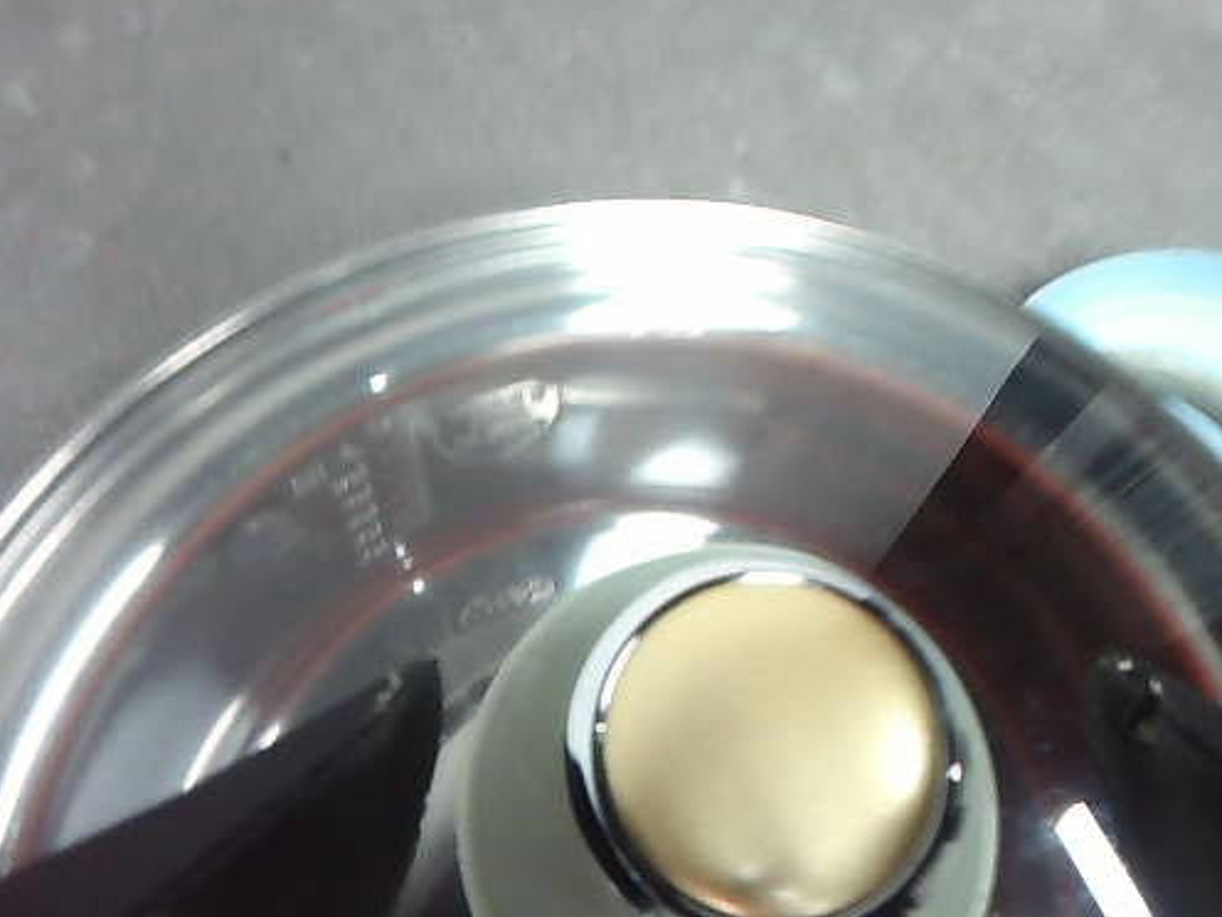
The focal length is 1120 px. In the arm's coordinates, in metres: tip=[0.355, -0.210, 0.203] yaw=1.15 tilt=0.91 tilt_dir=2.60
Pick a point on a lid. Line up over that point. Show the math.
Lid: at (457, 437)
Where the gripper would land: (766, 691)
Gap right in the image ≈ -0.053 m
Gap up in the image ≈ 0.076 m
Image right, in the arm's axes = (cos(yaw), sin(yaw)) = (cos(1.15), sin(1.15)) = (0.408, 0.913)
Image up, in the arm's axes = (-sin(yaw), cos(yaw)) = (-0.913, 0.408)
Move = gap right · image right + gap up · image up = -0.053 · (0.408, 0.913) + 0.076 · (-0.913, 0.408) = (-0.091, -0.017) m
Goal = tip + move = (0.355, -0.210) + (-0.091, -0.017) = (0.264, -0.227) m
Length of the move = √((-0.091)² + (-0.017)²) = 0.093 m
Lined up already (within 0.02 m)? 0.093 ≥ 0.02, so no
